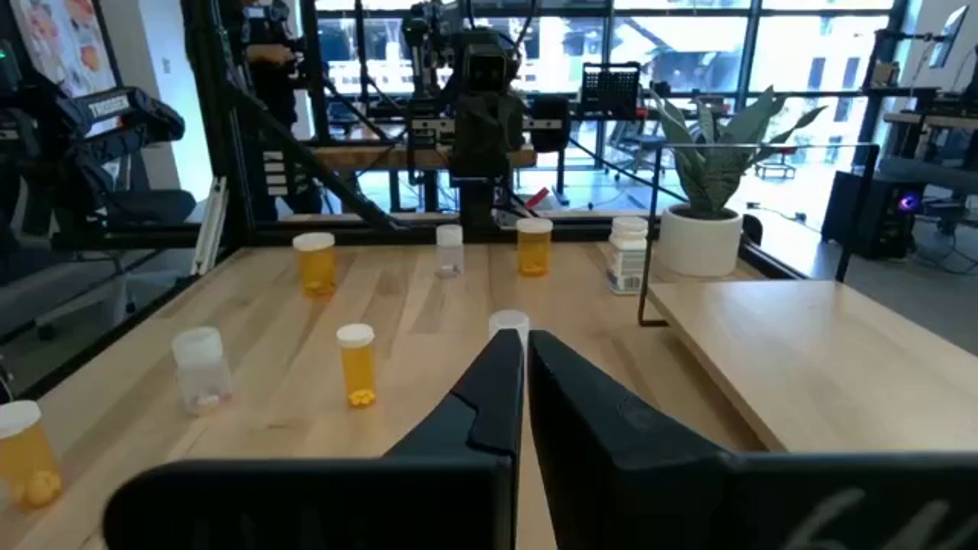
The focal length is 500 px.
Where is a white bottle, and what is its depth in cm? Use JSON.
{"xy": [630, 228], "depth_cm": 55.6}
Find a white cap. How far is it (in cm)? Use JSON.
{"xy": [355, 336], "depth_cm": 36.4}
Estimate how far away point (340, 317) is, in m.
0.530
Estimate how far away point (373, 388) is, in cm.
38.9
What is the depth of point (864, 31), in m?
3.199
